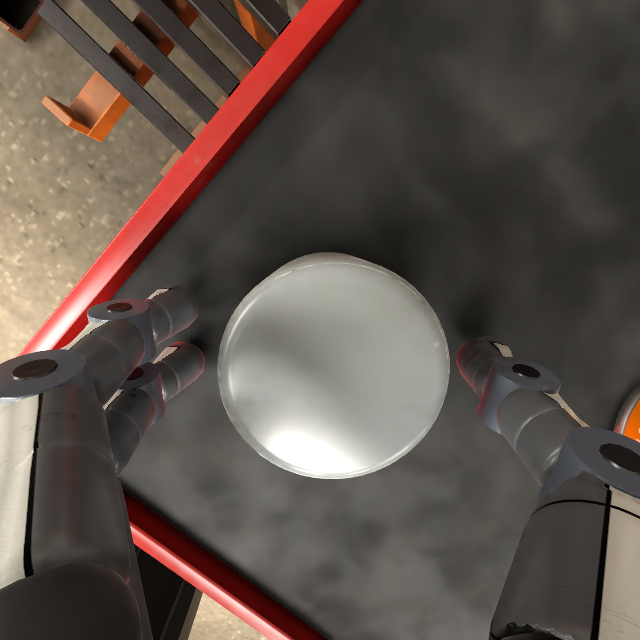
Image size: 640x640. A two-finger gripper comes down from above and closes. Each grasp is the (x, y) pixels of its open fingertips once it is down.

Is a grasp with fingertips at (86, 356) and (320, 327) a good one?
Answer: No

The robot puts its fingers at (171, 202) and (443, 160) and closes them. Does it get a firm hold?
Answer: No

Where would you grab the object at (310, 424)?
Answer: [[210, 361], [450, 328]]

